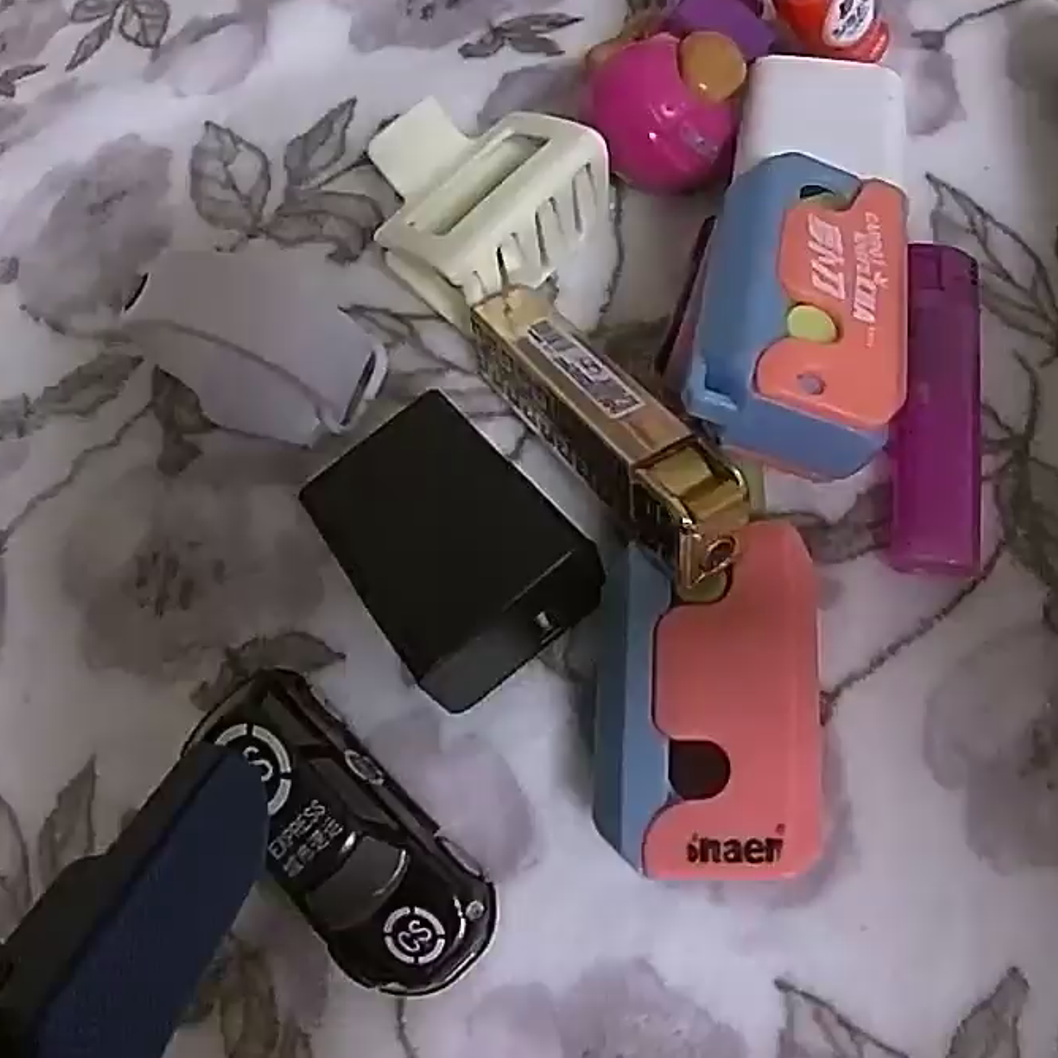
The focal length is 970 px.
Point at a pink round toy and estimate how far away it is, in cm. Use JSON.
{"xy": [666, 97], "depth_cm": 21.7}
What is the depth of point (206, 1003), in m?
0.170
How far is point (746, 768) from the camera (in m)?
0.170
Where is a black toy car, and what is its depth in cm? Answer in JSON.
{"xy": [393, 897], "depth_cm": 16.4}
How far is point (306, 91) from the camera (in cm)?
26.8
